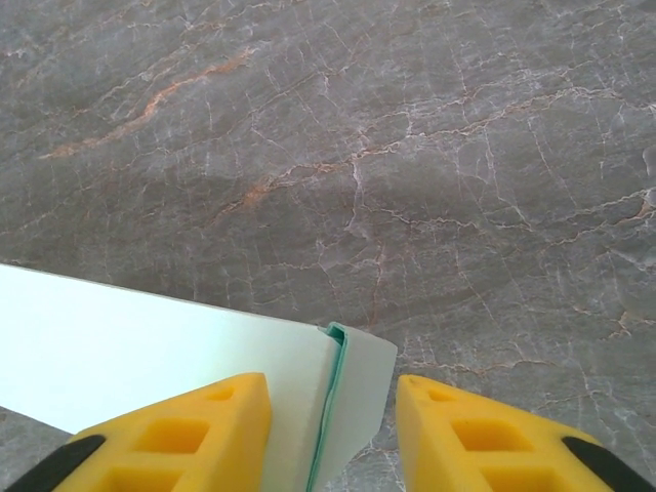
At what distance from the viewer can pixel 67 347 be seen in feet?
0.398

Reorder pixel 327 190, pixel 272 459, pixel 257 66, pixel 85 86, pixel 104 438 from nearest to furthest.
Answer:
pixel 104 438, pixel 272 459, pixel 327 190, pixel 257 66, pixel 85 86

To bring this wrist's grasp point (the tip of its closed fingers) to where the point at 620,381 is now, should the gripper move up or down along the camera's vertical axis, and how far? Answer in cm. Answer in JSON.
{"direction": "down", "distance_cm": 2.2}

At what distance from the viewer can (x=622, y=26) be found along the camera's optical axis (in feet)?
0.666

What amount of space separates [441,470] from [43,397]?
0.398 feet

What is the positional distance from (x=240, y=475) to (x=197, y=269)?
0.583ft

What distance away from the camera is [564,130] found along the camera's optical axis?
7.77 inches

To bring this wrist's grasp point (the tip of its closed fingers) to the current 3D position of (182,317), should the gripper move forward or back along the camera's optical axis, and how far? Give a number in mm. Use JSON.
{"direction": "forward", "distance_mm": 19}

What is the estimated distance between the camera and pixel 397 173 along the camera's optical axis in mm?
216

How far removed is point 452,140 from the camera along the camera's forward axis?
0.695 feet

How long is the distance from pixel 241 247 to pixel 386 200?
0.087 metres

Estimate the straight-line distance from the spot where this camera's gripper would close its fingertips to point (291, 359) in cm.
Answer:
1.3

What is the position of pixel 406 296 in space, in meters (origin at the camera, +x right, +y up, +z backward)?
(0.037, -0.027, -0.197)

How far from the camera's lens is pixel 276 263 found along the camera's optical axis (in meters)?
0.221

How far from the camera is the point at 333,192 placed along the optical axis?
0.223 metres

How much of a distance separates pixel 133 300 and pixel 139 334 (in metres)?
0.010

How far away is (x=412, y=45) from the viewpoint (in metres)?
0.234

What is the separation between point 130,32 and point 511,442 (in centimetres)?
36.0

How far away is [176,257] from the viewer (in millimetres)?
240

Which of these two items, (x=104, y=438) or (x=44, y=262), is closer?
(x=104, y=438)

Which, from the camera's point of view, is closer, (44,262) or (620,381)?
(620,381)

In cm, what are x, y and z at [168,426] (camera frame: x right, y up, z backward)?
(-2.9, -3.3, -7.1)

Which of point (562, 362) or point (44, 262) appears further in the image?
point (44, 262)

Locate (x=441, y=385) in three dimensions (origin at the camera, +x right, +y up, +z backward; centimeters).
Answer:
(2.3, -3.0, -8.3)

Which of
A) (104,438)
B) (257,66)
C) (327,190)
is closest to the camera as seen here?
(104,438)

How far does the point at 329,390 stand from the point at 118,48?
322mm

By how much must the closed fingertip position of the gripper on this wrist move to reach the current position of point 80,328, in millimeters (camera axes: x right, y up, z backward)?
(-77, 9, -28)
